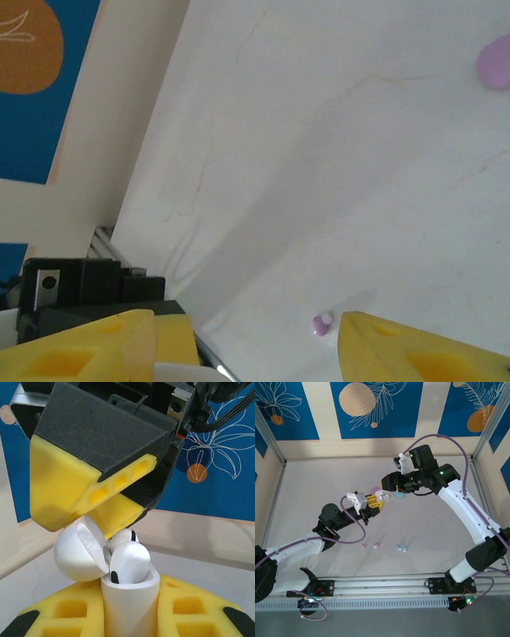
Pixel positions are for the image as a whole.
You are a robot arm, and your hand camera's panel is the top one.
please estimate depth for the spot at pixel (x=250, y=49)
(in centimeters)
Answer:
54.0 centimeters
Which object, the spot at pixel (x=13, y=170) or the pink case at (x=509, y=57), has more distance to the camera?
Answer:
the spot at pixel (x=13, y=170)
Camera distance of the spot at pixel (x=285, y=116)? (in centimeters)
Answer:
48.2 centimeters
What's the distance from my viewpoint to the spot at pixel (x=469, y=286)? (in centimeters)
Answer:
32.3 centimeters
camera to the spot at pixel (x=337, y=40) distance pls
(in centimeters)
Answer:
44.6 centimeters
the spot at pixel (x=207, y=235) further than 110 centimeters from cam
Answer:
no
